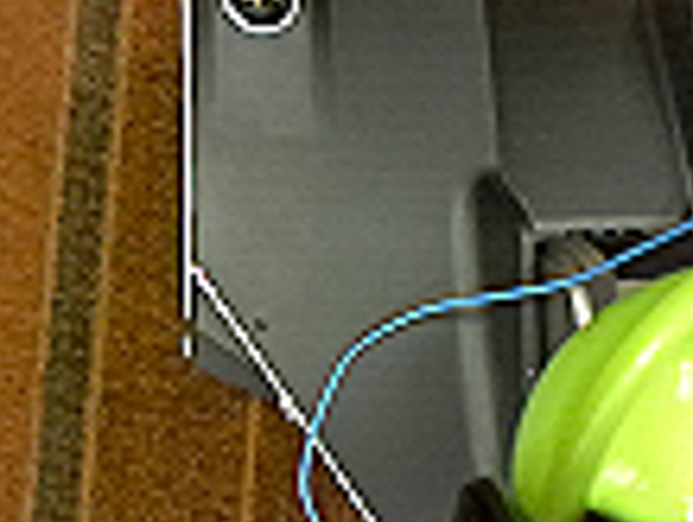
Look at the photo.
Q1. How much distance separates the camera from the spot at pixel (422, 98)?
[A] 74 cm [B] 25 cm [C] 43 cm [D] 15 cm
A1. [C]

Q2. Say which is nearer to the lens: the spot at pixel (47, 219) or the spot at pixel (403, 92).
[A] the spot at pixel (47, 219) [B] the spot at pixel (403, 92)
A2. [B]

Q3. Please report the distance between the lens and the spot at pixel (378, 359).
[A] 72 cm [B] 39 cm
A3. [B]

Q4. Give me the range from the camera to the spot at pixel (104, 404).
[A] 38 cm [B] 21 cm [C] 69 cm [D] 122 cm
A4. [C]

